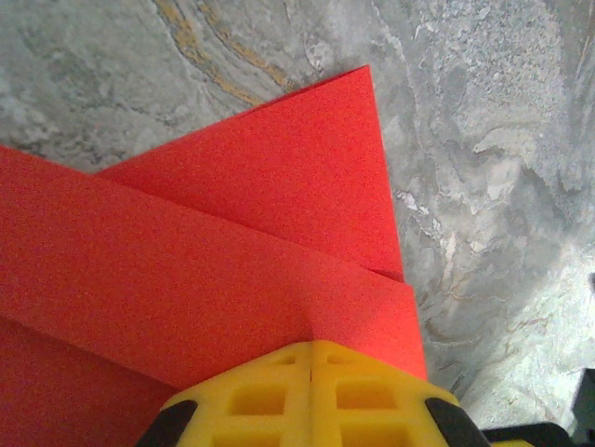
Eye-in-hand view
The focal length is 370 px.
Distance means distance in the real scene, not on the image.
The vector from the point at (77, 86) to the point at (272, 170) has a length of thirty-four millimetres.
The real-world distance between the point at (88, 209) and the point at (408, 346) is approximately one hundred millimetres.
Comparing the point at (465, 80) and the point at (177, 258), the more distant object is the point at (465, 80).
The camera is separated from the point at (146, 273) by sixty millimetres.
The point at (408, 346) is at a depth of one hundred seventeen millimetres.
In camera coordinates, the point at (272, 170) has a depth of seventy-two millimetres.
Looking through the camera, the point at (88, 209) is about fifty-three millimetres away.
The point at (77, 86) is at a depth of fifty-one millimetres.
